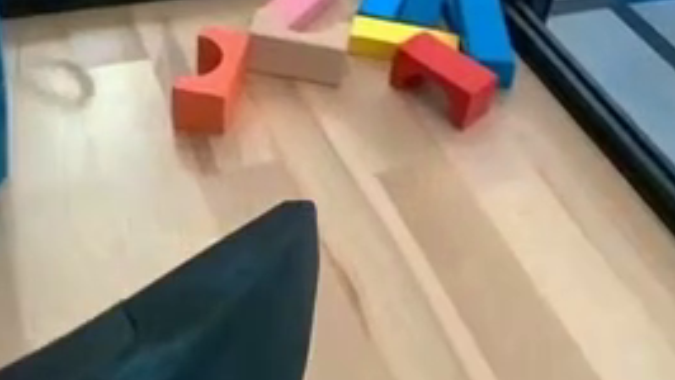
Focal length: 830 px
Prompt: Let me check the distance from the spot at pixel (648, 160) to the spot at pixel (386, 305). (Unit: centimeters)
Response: 19.2

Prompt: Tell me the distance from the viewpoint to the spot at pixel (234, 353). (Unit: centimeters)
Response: 8.0

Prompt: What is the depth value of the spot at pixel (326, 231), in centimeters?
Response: 43.7

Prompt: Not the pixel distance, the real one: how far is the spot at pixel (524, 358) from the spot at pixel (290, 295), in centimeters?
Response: 32.3

